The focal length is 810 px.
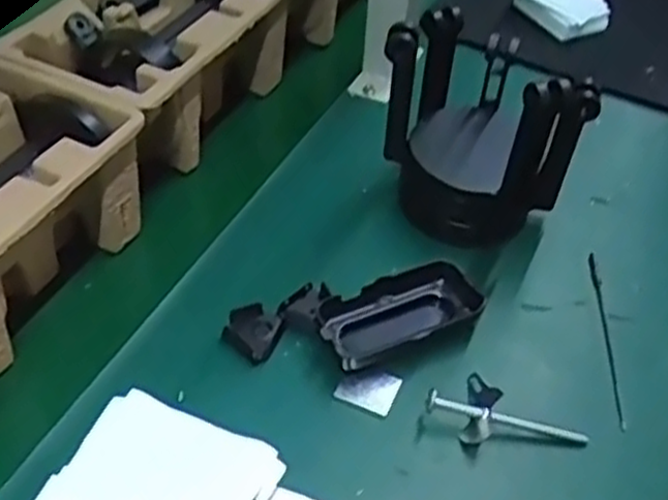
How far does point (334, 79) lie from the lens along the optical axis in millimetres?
830

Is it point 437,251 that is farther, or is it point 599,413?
point 437,251

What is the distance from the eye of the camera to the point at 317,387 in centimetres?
52.9

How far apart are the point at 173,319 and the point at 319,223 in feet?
0.452

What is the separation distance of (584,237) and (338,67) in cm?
32.3

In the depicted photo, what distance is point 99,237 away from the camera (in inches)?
23.57

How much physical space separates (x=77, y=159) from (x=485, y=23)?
521mm

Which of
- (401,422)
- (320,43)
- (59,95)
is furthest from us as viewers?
(320,43)

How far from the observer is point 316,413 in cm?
51.4

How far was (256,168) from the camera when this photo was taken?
79.9cm

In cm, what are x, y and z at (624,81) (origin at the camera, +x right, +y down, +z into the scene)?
(32.7, -19.1, 91.9)

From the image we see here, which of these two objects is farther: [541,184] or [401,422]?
[541,184]

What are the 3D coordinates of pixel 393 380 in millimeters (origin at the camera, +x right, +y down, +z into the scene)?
(38, 84, 529)

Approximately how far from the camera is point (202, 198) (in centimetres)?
71.3

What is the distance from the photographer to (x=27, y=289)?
558 millimetres

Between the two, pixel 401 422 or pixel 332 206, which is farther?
pixel 332 206

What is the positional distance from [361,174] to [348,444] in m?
0.230

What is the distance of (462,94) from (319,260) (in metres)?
0.184

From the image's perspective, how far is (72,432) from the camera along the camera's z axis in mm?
476

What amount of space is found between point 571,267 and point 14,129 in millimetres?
422

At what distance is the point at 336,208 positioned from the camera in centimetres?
62.3

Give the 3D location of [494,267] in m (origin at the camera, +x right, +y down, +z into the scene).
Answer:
(0.126, 0.013, 0.642)

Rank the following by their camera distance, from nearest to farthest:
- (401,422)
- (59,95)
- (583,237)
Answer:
(401,422), (59,95), (583,237)
